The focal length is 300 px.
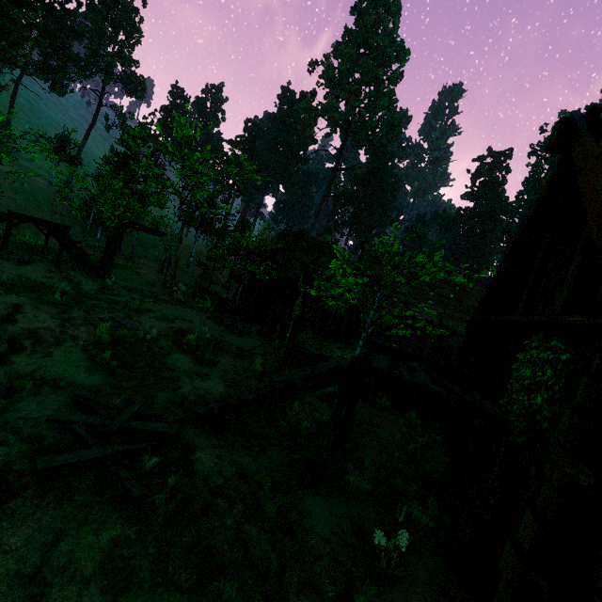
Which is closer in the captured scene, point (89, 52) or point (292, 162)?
point (89, 52)

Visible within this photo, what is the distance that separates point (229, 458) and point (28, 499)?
8.05ft

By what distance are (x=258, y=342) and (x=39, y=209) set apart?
110 feet

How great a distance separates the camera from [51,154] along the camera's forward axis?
2228cm

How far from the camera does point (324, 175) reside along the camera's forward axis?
6988 centimetres

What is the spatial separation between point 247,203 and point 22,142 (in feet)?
127

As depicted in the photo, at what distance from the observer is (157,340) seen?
884cm

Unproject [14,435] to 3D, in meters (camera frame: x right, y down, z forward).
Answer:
(-4.00, 1.89, 4.21)

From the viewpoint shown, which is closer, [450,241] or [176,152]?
[176,152]

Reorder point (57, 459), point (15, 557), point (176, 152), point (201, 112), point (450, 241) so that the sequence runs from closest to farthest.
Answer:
1. point (15, 557)
2. point (57, 459)
3. point (176, 152)
4. point (201, 112)
5. point (450, 241)

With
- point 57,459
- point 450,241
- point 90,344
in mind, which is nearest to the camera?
point 57,459

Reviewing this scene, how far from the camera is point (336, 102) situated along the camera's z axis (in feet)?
151

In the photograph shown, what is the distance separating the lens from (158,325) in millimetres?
11117

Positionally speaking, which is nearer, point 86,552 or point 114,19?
point 86,552

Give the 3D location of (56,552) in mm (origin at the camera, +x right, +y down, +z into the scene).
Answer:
(-2461, 2537, 3035)

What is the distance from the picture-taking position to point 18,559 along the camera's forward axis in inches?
114

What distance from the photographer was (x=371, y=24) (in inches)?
2023

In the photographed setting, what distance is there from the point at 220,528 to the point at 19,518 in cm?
213

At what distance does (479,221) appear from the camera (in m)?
55.7

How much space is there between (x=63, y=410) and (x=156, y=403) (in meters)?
1.47

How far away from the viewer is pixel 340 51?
164ft

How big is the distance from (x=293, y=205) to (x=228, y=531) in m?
66.4

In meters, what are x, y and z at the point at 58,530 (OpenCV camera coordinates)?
(-2.60, 2.46, 3.23)
